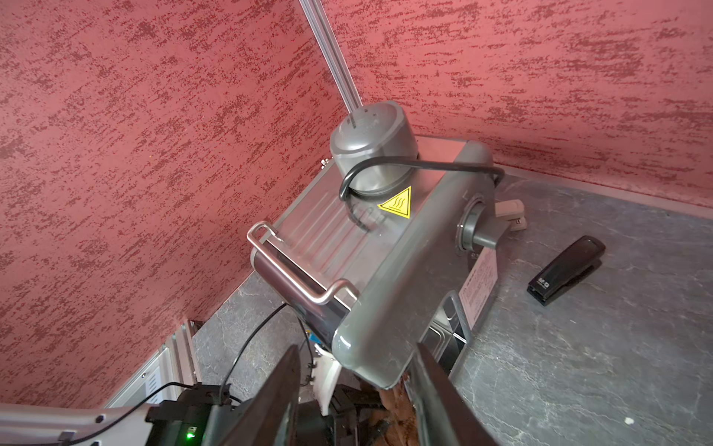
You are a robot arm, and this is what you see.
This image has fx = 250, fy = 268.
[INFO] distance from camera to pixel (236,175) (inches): 24.7
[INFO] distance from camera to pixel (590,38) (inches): 12.4
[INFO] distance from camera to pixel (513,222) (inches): 16.9
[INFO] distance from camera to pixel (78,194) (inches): 18.2
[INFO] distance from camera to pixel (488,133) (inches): 20.5
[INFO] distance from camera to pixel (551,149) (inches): 17.8
